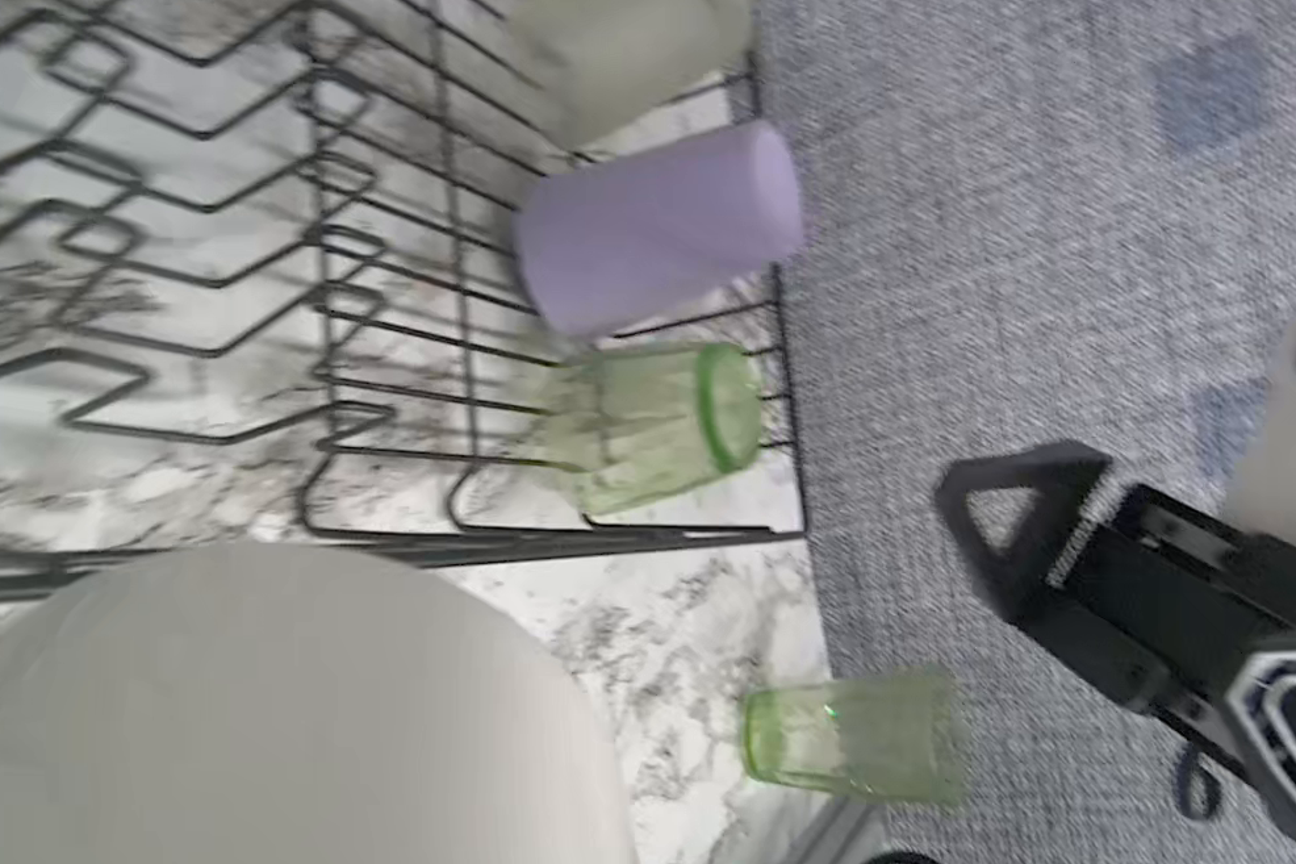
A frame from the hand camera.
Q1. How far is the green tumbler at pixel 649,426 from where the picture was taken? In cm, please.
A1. 42.8 centimetres.

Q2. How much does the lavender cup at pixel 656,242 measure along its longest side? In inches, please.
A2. 5.7 inches.

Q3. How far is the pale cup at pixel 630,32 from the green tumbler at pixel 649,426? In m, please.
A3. 0.188 metres.

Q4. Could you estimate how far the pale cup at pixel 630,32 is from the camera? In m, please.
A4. 0.445 metres.

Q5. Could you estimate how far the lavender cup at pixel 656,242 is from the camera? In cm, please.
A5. 42.6 centimetres.

